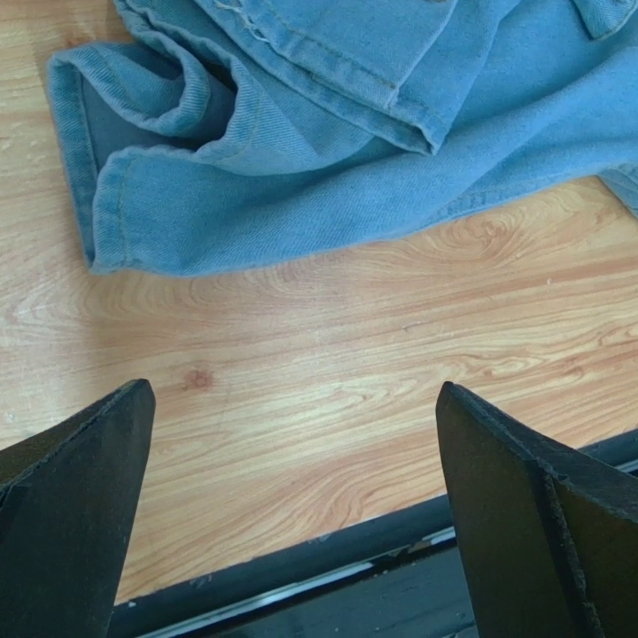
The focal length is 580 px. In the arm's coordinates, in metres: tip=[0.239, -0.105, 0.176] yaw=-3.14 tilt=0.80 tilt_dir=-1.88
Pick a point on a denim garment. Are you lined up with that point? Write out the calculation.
Denim garment: pixel (221, 100)
Going straight down, the gripper lands at: (201, 322)
Gap right in the picture ≈ 0.000 m
Gap up in the picture ≈ 0.101 m
Picture right, in the arm's axes = (cos(yaw), sin(yaw)) = (cos(-3.14), sin(-3.14)) = (-1.000, -0.002)
Picture up, in the arm's axes = (-sin(yaw), cos(yaw)) = (0.002, -1.000)
Move = gap right × picture right + gap up × picture up = 0.000 × (-1.000, -0.002) + 0.101 × (0.002, -1.000) = (0.000, -0.101) m
New position = tip + move = (0.239, -0.105) + (0.000, -0.101) = (0.239, -0.206) m
Length of the move = √(0.000² + (-0.101)²) = 0.101 m
Lined up (within 0.02 m)? 0.101 ≥ 0.02, so no
